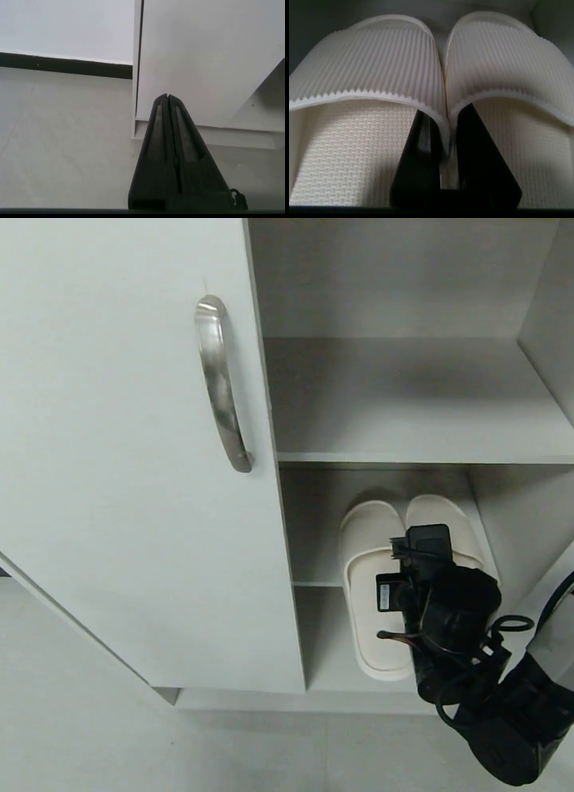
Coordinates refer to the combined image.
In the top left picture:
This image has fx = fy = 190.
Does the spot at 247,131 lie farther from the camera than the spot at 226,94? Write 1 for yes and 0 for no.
1
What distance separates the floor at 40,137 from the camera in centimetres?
52.6
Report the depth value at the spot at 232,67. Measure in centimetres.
28.9
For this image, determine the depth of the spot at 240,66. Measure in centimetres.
28.6
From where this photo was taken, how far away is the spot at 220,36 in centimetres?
24.8
